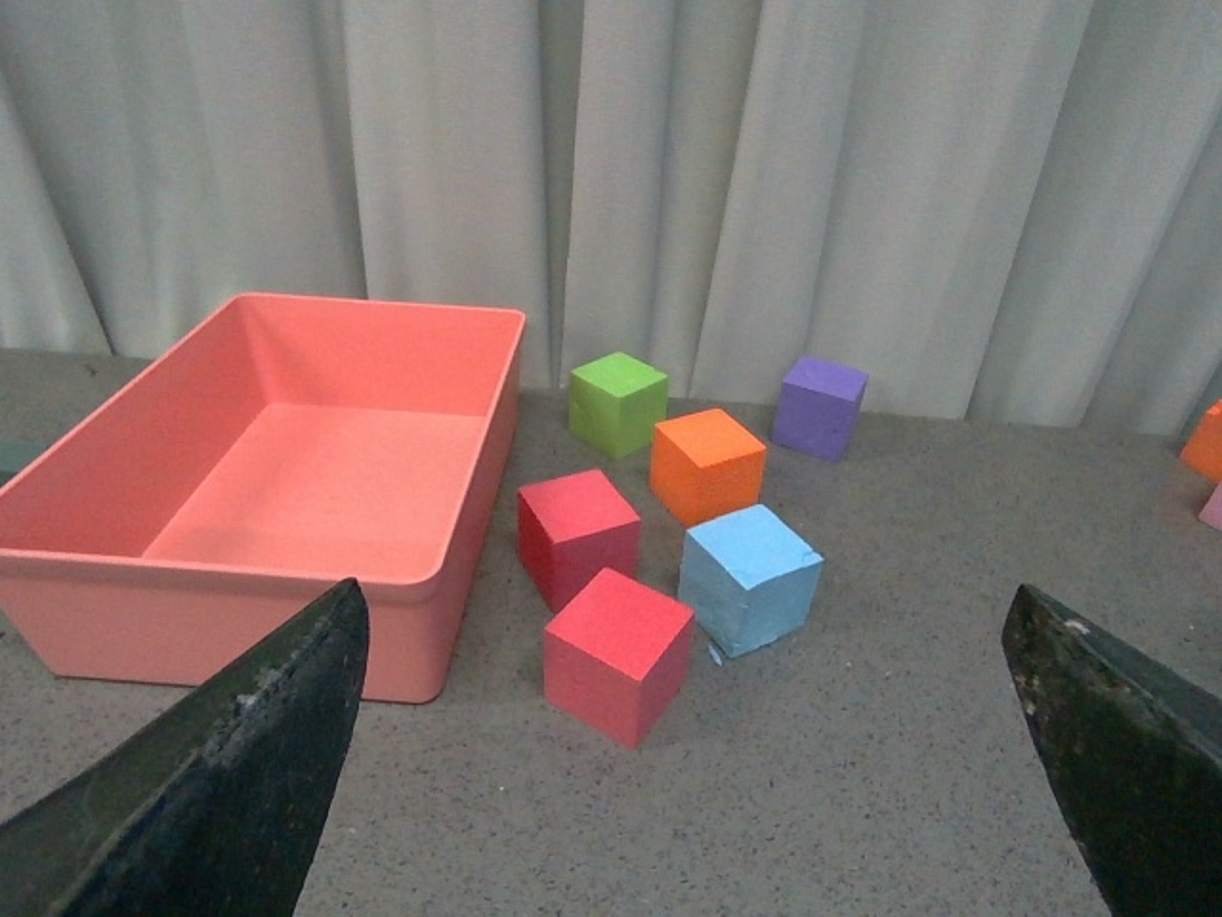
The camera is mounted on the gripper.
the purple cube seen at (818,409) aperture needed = 6.6 centimetres
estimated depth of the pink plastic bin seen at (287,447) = 62.1 centimetres
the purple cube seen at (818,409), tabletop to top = 6.5 centimetres
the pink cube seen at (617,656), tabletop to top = 5.9 centimetres
